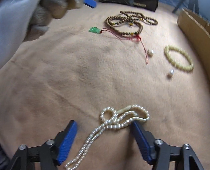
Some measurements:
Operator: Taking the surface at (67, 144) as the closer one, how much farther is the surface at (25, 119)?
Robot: 0.050 meters
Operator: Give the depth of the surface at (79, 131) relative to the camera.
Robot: 0.115 meters
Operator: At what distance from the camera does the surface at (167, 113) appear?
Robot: 0.112 meters
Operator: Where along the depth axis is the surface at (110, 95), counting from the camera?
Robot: 0.132 meters
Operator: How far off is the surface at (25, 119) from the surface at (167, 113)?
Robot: 0.219 meters
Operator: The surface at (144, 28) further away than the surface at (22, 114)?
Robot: yep
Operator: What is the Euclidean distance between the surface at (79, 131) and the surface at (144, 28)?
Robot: 0.240 meters
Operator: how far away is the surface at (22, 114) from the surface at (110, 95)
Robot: 0.157 meters
